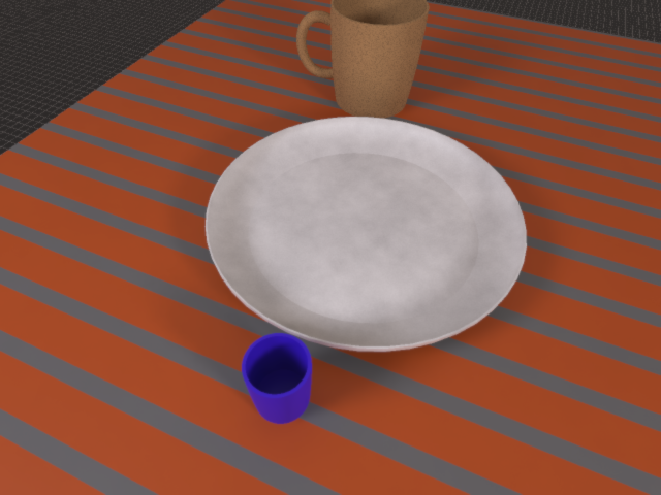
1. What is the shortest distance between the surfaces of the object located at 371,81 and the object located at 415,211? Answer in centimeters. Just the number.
3.0
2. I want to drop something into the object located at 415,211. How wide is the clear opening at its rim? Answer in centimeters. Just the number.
23.5
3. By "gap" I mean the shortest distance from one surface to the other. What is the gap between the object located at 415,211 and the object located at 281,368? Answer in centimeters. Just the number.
1.2
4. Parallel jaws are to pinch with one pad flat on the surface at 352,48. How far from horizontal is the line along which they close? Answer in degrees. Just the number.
2
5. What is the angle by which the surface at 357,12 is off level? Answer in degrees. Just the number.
88
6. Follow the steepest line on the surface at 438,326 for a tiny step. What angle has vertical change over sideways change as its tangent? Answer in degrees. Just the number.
24
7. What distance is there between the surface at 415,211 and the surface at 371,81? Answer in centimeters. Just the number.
14.2
